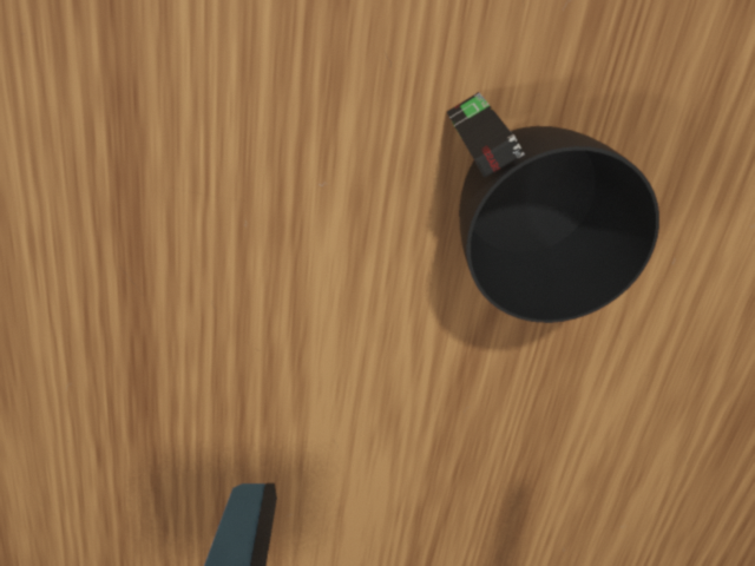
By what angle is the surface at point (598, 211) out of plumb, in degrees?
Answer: 15
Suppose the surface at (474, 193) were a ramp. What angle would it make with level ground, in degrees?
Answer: 87
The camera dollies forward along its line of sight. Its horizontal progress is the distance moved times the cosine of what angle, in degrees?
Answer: 60
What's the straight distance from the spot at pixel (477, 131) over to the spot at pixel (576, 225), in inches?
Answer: 3
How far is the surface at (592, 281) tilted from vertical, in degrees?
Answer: 5
